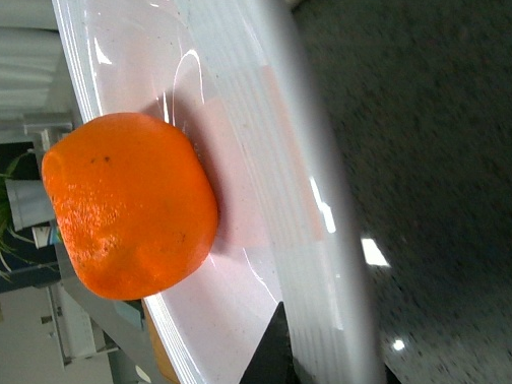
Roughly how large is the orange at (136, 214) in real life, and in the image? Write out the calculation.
Real size ≈ 6.8 cm
Edges: (98, 118), (166, 288)
Size in the image = √((166 − 98)² + (288 − 118)²) = 183 px
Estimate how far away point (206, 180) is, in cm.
15.9
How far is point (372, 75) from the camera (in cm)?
18.6
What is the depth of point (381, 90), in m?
0.184
